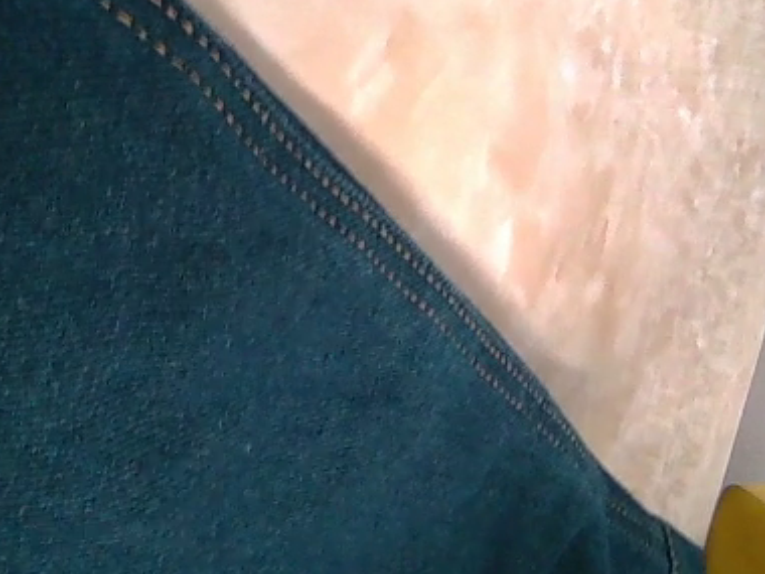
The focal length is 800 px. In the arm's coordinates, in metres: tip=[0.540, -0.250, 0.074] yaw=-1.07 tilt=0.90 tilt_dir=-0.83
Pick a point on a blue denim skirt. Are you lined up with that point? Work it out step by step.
Blue denim skirt: pixel (19, 254)
Spot straight below the gripper: (84, 403)
Error right in the image ~ -0.008 m
Error up in the image ~ 0.025 m
Image right, in the arm's axes = (cos(yaw), sin(yaw)) = (cos(-1.07), sin(-1.07)) = (0.480, -0.877)
Image up, in the arm's axes = (-sin(yaw), cos(yaw)) = (0.877, 0.480)
Move = error right * image right + error up * image up = -0.008 * (0.480, -0.877) + 0.025 * (0.877, 0.480) = (0.018, 0.019) m
Target = tip + move = (0.540, -0.250) + (0.018, 0.019) = (0.558, -0.231) m
Length of the move = sqrt(0.018**2 + 0.019**2) = 0.026 m
Lined up (within 0.02 m)? 0.026 >= 0.02, so no
